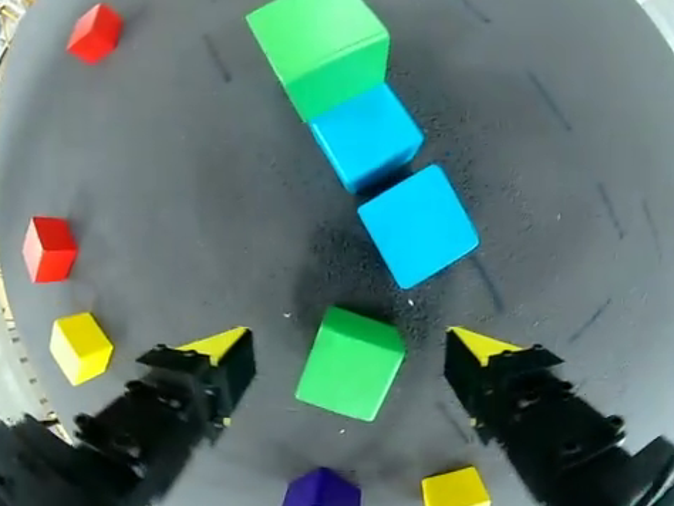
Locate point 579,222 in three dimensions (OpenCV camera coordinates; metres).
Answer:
(0.115, -0.012, 0.109)

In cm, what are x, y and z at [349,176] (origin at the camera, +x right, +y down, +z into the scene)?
(0.4, -2.3, 9.1)

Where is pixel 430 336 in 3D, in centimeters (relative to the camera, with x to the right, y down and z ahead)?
(3.9, 3.6, 12.0)

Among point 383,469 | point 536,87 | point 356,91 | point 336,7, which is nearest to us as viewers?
point 336,7

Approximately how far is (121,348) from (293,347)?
0.113 m

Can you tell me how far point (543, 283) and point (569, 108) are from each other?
3.57 inches

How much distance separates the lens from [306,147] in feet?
0.397

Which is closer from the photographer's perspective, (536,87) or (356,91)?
(356,91)

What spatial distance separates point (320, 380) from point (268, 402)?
0.054 m

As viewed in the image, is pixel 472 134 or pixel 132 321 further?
pixel 132 321

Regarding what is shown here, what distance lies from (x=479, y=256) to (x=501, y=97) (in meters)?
0.075

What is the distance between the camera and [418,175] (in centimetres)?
8.7

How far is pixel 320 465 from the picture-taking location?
0.131m

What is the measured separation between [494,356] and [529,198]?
7.7 centimetres

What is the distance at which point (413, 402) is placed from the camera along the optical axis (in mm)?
123

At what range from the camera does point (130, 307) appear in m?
0.137

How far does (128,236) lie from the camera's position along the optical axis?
13.4 cm

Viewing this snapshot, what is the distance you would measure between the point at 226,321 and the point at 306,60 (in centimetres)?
11.2

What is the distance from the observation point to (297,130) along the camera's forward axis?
121mm

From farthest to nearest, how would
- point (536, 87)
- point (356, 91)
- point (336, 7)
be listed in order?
point (536, 87), point (356, 91), point (336, 7)

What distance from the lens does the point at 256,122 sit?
123mm

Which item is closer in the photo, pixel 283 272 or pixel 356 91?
pixel 356 91

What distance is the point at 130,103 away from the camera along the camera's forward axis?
0.430ft
